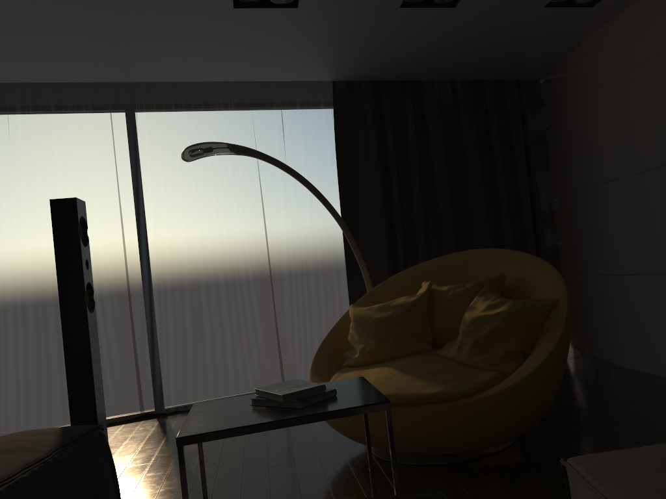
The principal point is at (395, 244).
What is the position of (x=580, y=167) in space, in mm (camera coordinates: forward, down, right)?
(4687, -627, 1513)

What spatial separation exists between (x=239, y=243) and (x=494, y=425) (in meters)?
2.98

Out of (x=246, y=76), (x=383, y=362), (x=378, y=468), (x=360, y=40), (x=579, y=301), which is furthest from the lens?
(x=579, y=301)

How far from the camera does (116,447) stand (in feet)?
12.1

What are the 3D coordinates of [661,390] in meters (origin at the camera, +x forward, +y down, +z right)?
(3.54, 0.91, 1.64)

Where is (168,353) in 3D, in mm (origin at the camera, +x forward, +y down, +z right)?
(4513, 863, -1798)

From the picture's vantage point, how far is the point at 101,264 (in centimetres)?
442

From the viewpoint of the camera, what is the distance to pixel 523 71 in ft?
16.2

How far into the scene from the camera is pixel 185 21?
3301 mm

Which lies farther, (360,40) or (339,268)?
(339,268)

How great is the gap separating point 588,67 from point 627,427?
2.71 m

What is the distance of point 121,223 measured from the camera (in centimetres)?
448

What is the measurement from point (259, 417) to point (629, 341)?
10.9 ft

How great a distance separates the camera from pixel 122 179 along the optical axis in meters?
4.51

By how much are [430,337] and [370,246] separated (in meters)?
1.73

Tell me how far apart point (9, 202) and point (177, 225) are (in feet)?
3.92

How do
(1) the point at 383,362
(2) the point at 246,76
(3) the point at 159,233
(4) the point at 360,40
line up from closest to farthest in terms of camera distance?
(1) the point at 383,362 → (4) the point at 360,40 → (2) the point at 246,76 → (3) the point at 159,233

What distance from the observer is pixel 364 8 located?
11.2ft

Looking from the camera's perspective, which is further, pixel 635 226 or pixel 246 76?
pixel 246 76

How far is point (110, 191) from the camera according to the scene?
14.7 feet

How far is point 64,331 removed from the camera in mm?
1676

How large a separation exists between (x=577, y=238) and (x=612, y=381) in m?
1.41

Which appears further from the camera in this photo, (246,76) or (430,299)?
(246,76)
